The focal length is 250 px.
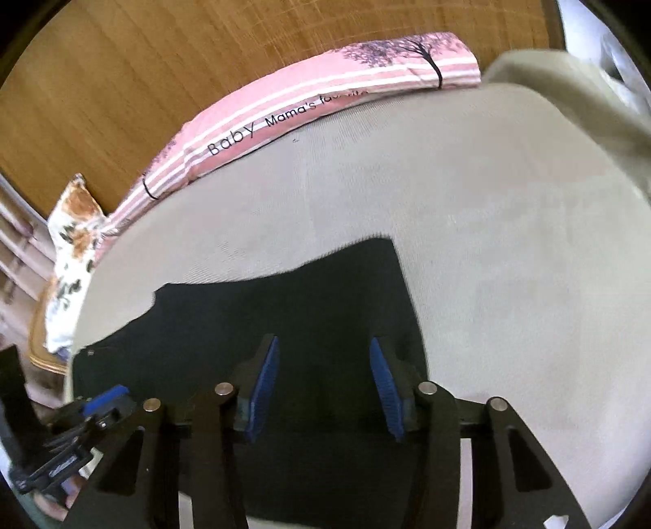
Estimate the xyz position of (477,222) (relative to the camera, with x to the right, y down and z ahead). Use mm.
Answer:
(123, -43, 170)

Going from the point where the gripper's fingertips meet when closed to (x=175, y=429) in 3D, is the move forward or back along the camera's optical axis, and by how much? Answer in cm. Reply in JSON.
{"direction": "back", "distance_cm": 6.7}

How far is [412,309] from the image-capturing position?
16.0cm

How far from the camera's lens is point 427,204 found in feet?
0.648

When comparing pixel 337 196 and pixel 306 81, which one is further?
pixel 306 81

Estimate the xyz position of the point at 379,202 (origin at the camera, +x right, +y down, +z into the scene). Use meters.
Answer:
(0.051, -0.067, 0.218)

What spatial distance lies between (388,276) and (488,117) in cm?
27.4

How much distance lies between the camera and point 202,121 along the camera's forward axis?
0.348 m

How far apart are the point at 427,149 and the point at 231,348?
0.278 metres

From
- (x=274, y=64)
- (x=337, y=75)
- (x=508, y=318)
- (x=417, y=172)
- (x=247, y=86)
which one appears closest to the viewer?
(x=508, y=318)

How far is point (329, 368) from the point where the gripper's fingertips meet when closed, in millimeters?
38

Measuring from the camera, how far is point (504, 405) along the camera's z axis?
6.1 centimetres

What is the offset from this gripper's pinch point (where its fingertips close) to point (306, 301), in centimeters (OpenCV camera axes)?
(-1.4, -1.8, 6.0)

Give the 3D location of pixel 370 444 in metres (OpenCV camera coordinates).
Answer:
(0.027, 0.099, 0.122)

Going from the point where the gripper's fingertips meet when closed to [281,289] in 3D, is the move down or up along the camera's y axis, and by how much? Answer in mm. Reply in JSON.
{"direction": "up", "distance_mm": 26}

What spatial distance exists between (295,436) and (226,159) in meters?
0.420

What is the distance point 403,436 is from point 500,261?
148mm

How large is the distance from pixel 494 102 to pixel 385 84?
0.172 meters

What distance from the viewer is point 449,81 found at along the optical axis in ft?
0.877

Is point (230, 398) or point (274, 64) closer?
point (230, 398)

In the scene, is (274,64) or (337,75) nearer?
(337,75)

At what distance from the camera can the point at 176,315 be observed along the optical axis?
237 mm

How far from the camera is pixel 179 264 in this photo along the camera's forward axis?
29.9 cm

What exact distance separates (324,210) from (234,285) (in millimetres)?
113

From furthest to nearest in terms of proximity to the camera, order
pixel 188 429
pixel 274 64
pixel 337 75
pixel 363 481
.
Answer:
pixel 274 64 > pixel 337 75 > pixel 363 481 > pixel 188 429

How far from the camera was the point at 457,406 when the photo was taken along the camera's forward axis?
0.209 ft

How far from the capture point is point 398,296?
6.59 inches
